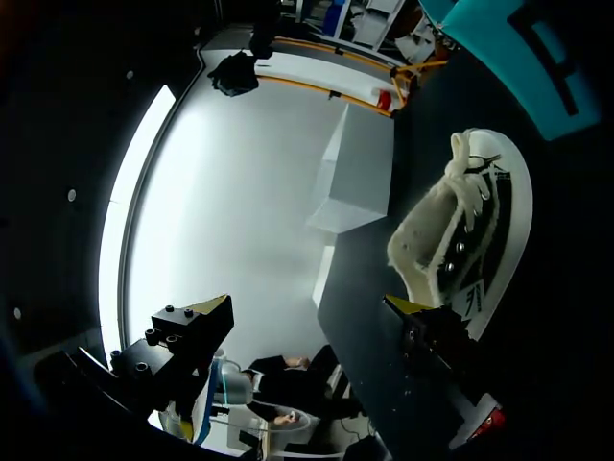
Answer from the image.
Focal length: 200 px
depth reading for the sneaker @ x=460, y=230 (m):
0.12
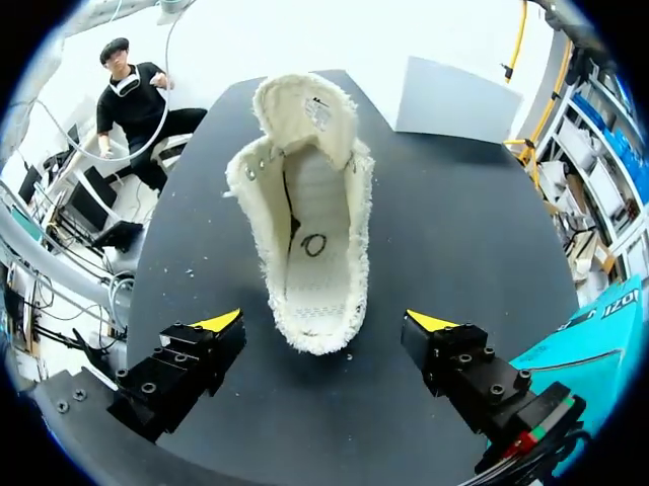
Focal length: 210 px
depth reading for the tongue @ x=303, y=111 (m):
0.15
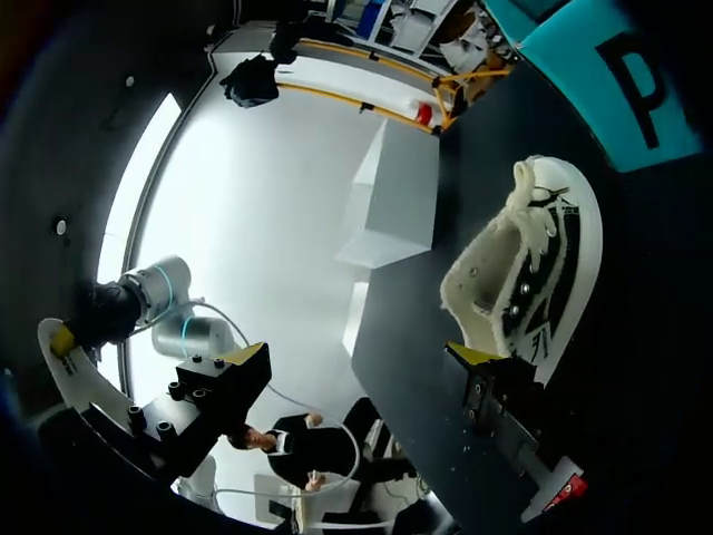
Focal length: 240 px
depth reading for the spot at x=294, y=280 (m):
1.61
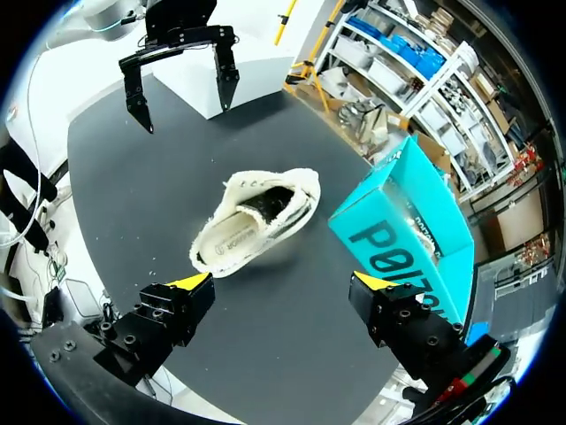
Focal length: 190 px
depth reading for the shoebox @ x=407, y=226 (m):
0.23
